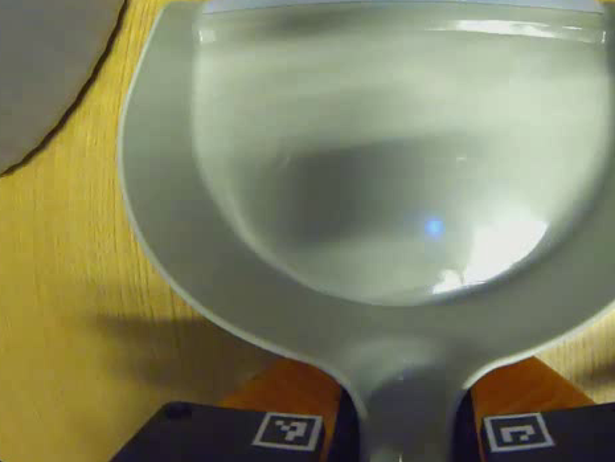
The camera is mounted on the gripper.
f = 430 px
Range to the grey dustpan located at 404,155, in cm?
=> 15.5
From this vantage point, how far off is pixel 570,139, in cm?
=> 13.6
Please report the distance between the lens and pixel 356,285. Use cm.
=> 15.5
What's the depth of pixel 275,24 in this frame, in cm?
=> 15.4
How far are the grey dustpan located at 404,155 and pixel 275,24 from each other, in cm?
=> 8.0
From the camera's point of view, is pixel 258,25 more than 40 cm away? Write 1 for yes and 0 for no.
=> 0
